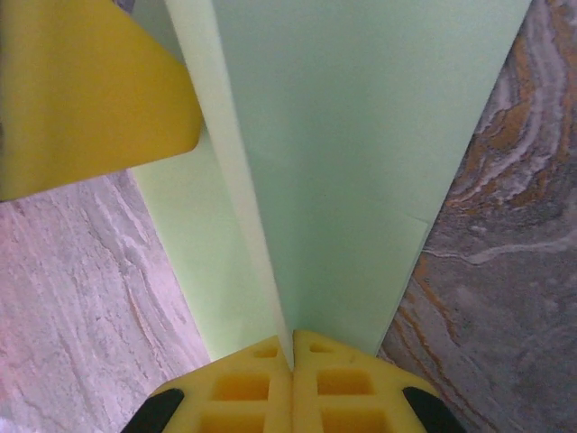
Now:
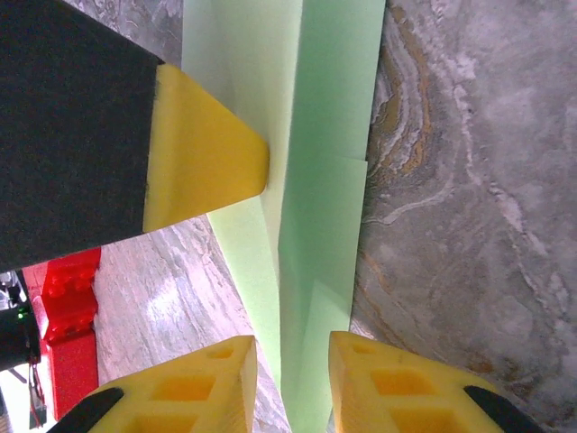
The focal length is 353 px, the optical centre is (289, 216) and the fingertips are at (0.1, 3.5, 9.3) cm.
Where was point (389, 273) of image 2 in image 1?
[465, 322]
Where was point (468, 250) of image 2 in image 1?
out of view
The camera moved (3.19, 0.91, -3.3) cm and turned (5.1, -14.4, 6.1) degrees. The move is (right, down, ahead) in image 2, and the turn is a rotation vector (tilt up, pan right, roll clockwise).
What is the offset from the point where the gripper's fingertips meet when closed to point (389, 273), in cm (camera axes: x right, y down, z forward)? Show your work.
Same point in image 1: (465, 322)
Lens distortion: small
With the camera's turn undone = (465, 322) rotated by (-5.1, 14.4, -6.1) degrees = (619, 352)
Shift in x = 619 - 389 = 230 px
Pixels from centre = 619 - 289 = 330 px
Depth = (focal length · move right - pixels from centre · move ahead) / shift = (353 · 3.19 - 330 · (-3.3)) / 230 = (1126.07 - (-1089)) / 230 = 2215.07 / 230 = 9.6 cm
Right of the camera = (x - centre x) · depth / focal length = (389 - 289) · 9.6 / 353 = 2.7 cm
Down from the camera = (y - centre y) · depth / focal length = (273 - 216) · 9.6 / 353 = 1.6 cm
Offset = (right, down, depth) - fingertips = (2.7, 1.6, 9.6) - (0.1, 3.5, 9.3) = (2.6, -1.9, 0.3) cm
Between the fingers? maybe
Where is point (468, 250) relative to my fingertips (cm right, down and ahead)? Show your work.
Same point in image 1: out of view, so can't triangulate
Estimated depth ≈ 8.2 cm
Right of the camera = (x - centre x) · depth / focal length = (468 - 289) · 8.2 / 353 = 4.2 cm
Down from the camera = (y - centre y) · depth / focal length = (250 - 216) · 8.2 / 353 = 0.8 cm
Offset = (right, down, depth) - fingertips = (4.2, 0.8, 8.2) - (0.1, 3.5, 9.3) = (4.1, -2.7, -1.1) cm
Between the fingers? no
